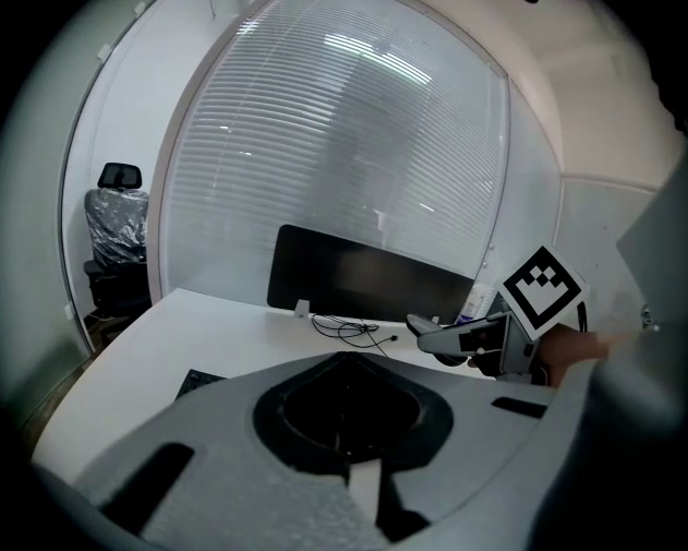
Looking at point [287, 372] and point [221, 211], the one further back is point [221, 211].
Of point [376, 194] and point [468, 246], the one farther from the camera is point [468, 246].
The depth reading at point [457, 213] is 54.3 centimeters.
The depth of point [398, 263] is 49.1 centimeters.
